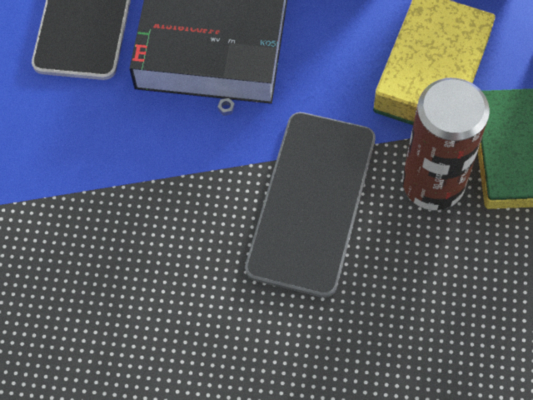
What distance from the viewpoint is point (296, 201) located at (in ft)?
3.089

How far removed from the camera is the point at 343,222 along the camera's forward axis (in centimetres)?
93.2

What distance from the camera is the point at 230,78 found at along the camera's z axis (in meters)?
0.960

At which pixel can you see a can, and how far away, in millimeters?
[444, 142], 832 millimeters

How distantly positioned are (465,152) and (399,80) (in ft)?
0.436

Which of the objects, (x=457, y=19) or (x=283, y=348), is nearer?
(x=283, y=348)

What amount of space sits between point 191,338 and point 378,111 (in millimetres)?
257

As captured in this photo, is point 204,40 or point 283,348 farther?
point 204,40

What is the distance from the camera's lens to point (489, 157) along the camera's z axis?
937mm

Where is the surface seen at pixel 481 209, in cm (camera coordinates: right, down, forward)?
(18.0, 0.8, 94.4)

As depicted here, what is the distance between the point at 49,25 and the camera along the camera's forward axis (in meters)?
1.019

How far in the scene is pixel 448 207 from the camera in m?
0.945

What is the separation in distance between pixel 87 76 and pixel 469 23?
338 mm

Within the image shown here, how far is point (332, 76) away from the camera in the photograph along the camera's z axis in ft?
3.283

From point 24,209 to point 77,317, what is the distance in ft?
0.357

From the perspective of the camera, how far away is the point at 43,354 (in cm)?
89.9

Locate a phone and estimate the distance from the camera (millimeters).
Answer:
[311,205], 940 millimeters

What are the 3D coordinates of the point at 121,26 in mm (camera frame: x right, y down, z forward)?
(-131, -157, 1017)
